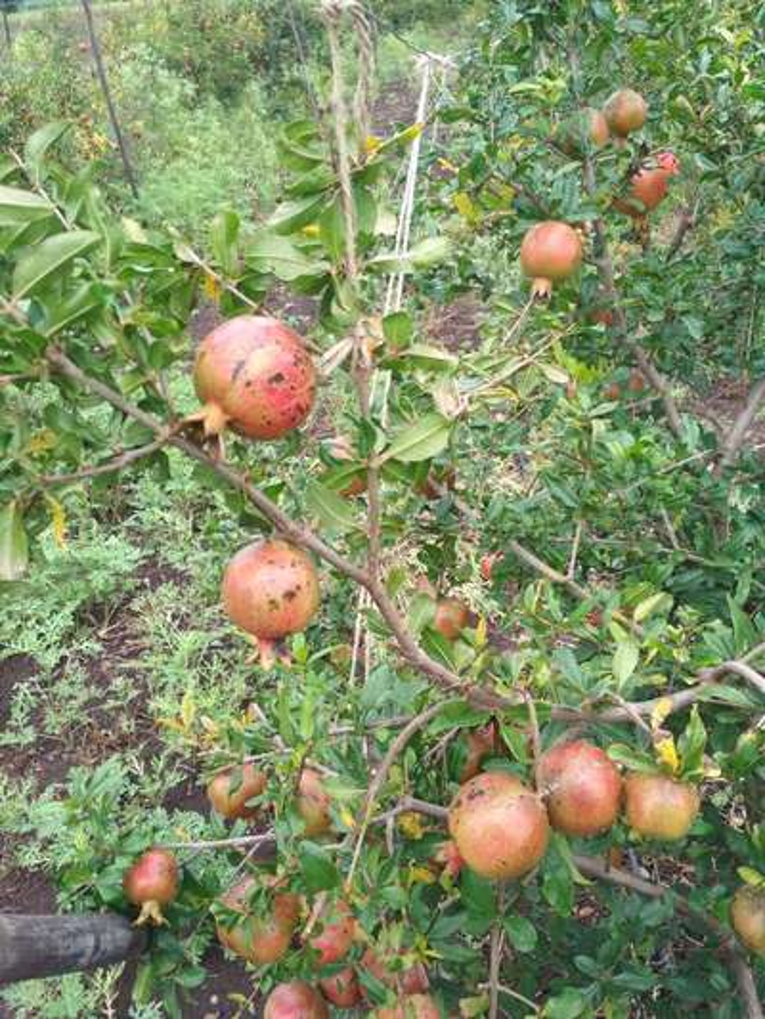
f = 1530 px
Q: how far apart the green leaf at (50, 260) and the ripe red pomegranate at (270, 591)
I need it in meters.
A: Straight line: 0.290m.
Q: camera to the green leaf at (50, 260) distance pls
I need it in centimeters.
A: Roughly 103.8cm.
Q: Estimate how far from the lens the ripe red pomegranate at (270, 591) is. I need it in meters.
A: Its depth is about 1.144m.
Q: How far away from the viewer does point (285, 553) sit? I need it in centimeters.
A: Its depth is about 115.9cm.
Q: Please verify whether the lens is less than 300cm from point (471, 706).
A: Yep.
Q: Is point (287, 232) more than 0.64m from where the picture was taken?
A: Yep.
